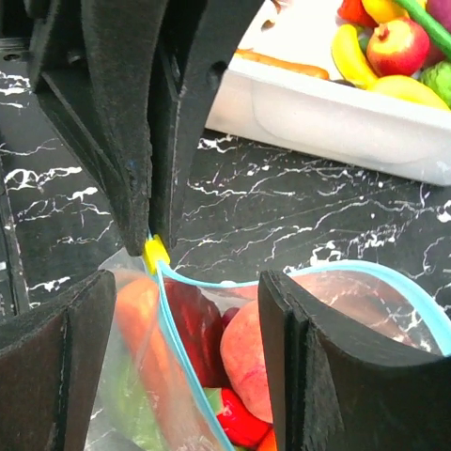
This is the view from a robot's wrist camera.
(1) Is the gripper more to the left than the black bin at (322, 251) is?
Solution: The camera can't see the black bin from here.
